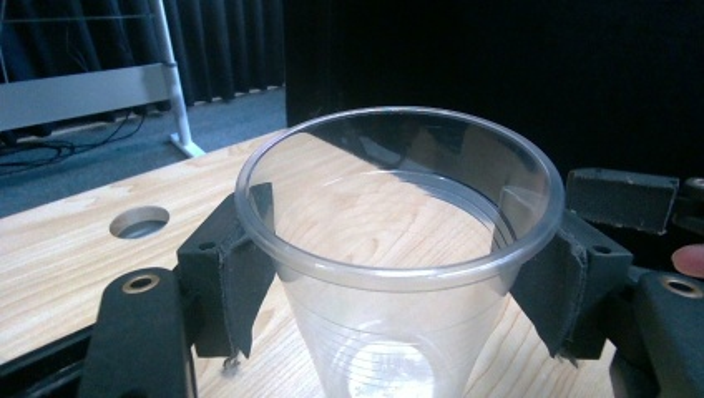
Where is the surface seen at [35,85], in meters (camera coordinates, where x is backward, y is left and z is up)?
(-1.239, 1.095, 0.396)

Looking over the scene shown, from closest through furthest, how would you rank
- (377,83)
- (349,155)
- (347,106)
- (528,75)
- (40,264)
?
1. (349,155)
2. (40,264)
3. (528,75)
4. (377,83)
5. (347,106)

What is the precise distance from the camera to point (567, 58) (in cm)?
88.2

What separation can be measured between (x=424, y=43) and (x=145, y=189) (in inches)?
40.00

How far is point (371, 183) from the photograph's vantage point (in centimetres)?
13.1

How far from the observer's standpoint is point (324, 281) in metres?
0.065

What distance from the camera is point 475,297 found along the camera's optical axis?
67 millimetres

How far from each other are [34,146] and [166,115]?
0.609m

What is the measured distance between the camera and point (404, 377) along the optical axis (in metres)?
0.084

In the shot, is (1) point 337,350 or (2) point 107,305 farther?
(1) point 337,350

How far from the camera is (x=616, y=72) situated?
818mm

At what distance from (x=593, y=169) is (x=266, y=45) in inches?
97.48

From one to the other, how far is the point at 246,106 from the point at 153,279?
2.269 metres

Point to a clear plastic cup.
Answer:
(399,249)

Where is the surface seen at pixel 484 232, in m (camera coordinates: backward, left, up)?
(-0.109, -0.040, -0.010)

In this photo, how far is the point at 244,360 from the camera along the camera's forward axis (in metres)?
0.228

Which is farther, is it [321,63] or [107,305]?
[321,63]

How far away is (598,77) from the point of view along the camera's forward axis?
84.5 cm
